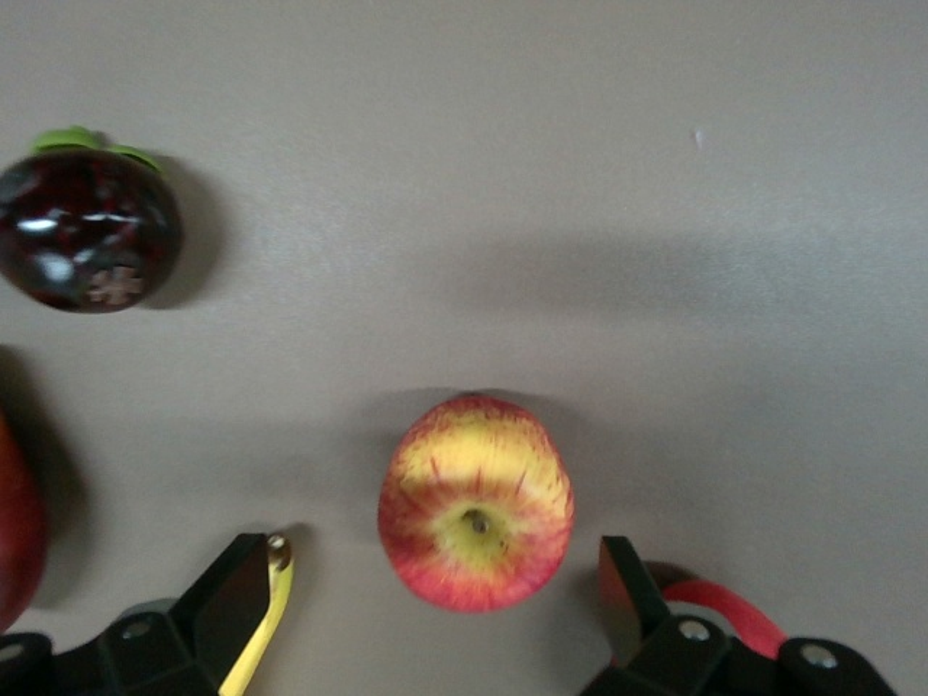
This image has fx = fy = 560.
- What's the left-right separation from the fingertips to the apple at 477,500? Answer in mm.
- Right by 13 mm.
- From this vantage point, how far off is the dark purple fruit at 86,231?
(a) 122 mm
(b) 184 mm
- b
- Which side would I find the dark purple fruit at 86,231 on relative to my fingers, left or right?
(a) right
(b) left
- b
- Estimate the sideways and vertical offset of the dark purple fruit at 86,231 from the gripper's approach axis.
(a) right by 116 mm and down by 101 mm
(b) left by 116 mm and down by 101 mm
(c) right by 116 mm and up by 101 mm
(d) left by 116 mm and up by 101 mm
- d
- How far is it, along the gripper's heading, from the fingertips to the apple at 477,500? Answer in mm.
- 20 mm.
